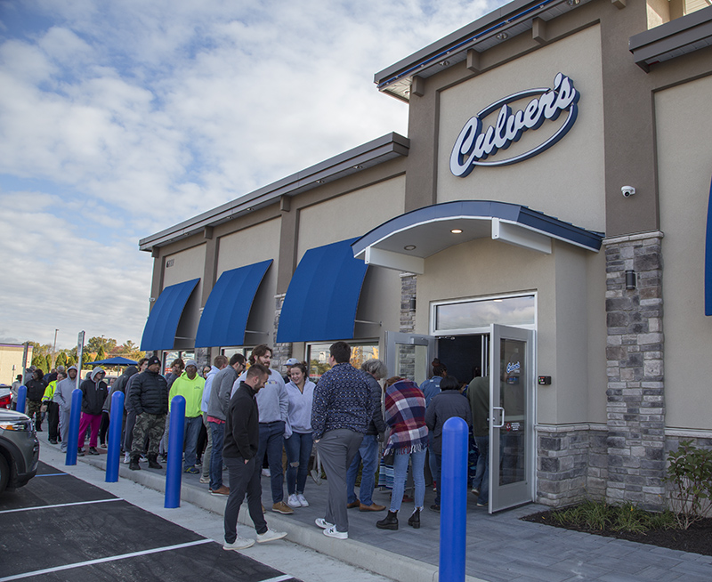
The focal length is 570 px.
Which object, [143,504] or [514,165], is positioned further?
[514,165]

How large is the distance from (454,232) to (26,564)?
7.08m

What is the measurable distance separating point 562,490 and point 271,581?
15.4ft

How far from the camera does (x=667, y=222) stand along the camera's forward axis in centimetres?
816

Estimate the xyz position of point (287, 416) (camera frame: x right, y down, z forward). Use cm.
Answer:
(-91, 167, 754)

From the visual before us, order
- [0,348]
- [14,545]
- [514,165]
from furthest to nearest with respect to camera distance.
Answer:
[0,348] > [514,165] > [14,545]

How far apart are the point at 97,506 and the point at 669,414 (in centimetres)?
786

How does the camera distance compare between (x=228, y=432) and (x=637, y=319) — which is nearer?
(x=228, y=432)

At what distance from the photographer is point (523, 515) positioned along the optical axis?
7.41m

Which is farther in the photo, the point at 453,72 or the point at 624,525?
the point at 453,72

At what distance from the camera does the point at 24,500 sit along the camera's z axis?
778cm

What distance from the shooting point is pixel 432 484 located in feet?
30.0

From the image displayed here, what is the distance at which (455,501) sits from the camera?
4527 millimetres

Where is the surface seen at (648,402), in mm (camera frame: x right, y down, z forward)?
(4048, 1547, 7824)

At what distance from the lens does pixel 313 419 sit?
616 centimetres

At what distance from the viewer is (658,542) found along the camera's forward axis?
6.33 m

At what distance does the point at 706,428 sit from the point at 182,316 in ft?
54.0

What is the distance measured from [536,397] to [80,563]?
20.0 ft

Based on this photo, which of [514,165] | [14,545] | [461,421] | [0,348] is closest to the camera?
[461,421]

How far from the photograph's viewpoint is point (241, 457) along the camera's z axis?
19.3 ft

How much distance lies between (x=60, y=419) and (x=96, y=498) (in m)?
5.22

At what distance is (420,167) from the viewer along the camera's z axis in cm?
1200

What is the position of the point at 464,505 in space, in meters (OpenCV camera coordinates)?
(0.87, 1.72, 4.53)
